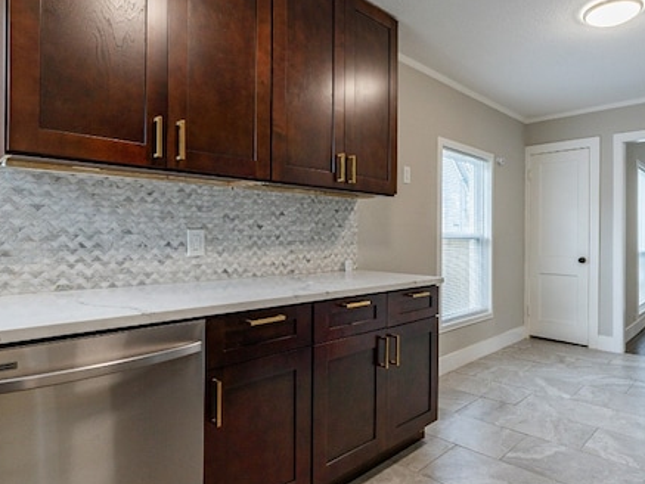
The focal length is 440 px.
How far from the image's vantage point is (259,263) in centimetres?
244

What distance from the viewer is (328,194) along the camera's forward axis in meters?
2.56

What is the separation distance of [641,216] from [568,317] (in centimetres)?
228

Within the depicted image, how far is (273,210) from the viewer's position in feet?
8.23

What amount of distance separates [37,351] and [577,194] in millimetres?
4828

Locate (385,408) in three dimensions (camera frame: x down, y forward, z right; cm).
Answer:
(84, 217, 33)

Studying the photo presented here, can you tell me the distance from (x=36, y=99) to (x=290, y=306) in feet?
3.56

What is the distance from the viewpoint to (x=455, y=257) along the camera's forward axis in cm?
394

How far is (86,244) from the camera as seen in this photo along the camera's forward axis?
6.18ft

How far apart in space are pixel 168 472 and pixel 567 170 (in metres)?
4.68

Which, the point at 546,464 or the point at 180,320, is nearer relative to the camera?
the point at 180,320

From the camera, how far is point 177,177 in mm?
1955

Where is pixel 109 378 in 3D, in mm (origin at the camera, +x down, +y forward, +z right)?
(392, 1325, -603)

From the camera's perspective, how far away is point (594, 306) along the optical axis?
431 centimetres

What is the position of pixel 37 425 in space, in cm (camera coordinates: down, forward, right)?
(48, 122, -73)

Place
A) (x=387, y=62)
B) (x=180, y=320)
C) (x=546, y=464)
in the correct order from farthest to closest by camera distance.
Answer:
(x=387, y=62) → (x=546, y=464) → (x=180, y=320)

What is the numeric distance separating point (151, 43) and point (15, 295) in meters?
1.06

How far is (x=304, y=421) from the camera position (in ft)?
5.97

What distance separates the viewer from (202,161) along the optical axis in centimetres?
183

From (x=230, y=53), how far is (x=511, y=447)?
2485 mm

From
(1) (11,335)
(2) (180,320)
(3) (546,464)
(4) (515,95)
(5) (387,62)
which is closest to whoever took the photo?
(1) (11,335)

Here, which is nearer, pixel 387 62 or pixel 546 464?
pixel 546 464

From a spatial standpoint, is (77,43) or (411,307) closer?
(77,43)
